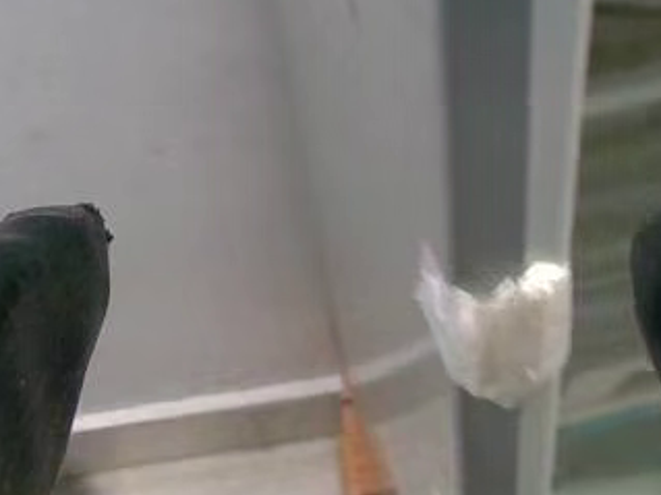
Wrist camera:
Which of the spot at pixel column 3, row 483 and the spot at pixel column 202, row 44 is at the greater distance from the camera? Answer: spot at pixel column 202, row 44
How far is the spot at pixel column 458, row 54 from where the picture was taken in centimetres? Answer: 16.9
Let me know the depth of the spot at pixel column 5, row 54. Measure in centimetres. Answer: 63.1
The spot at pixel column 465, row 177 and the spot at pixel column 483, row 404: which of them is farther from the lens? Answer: spot at pixel column 483, row 404
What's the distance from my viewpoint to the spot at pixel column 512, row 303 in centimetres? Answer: 22.1
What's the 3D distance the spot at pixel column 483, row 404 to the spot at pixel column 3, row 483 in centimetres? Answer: 18.9
